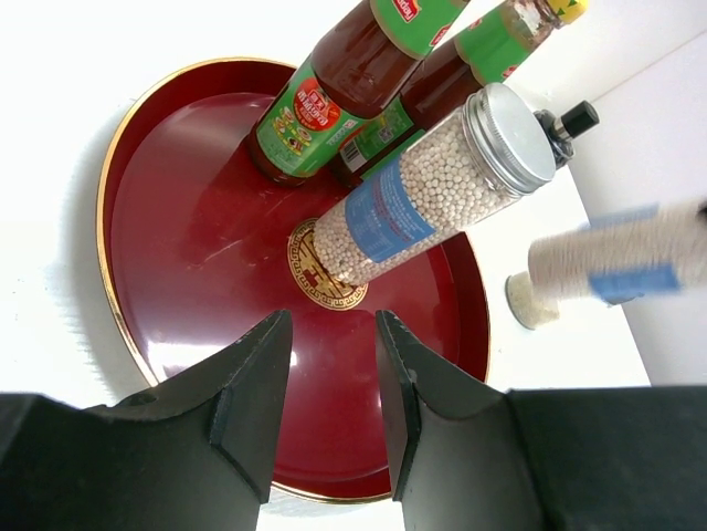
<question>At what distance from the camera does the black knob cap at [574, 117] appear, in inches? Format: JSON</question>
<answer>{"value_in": 15.0}</answer>
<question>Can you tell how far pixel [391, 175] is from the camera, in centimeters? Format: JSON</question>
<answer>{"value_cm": 24.0}</answer>
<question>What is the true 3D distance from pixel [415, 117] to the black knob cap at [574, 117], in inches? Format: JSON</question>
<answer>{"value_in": 7.5}</answer>
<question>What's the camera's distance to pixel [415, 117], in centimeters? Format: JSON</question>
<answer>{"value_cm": 28.4}</answer>
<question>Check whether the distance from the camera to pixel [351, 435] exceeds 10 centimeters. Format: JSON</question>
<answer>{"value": true}</answer>
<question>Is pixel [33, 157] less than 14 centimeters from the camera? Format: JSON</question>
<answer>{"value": false}</answer>
